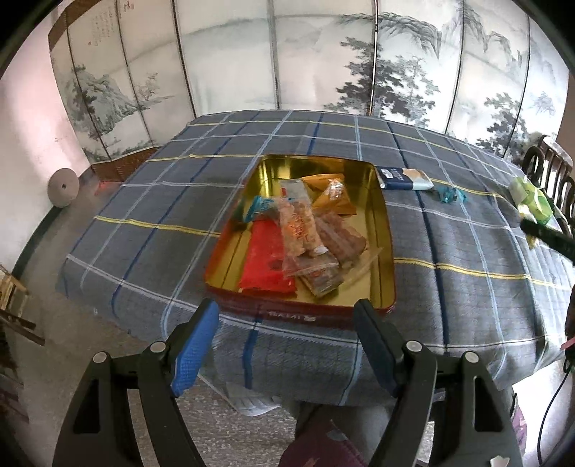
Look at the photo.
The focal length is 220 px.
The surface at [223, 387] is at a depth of 65 cm.
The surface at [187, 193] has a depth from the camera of 37 cm.
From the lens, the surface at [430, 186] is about 33 cm away.
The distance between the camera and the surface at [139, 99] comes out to 101 cm.
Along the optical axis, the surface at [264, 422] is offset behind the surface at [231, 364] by 39 cm.
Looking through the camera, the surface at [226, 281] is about 25 cm away.
